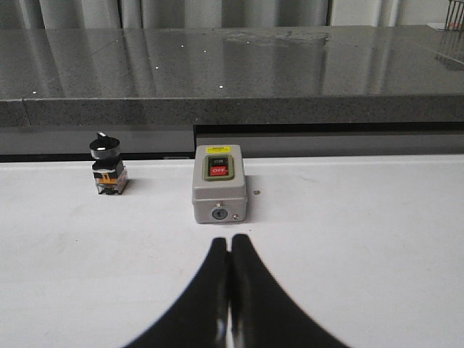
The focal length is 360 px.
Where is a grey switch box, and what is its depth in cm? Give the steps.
Pixel: (220, 199)
Edges: (193, 184), (245, 184)
Apparent size = 245 - 193 = 52 px
Real size ~ 5.5 cm
Depth = focal length * real size / apparent size = 360 * 5.5 / 52 = 38.1 cm
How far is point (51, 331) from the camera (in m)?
0.282
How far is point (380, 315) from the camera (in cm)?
28.9
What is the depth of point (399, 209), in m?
0.411
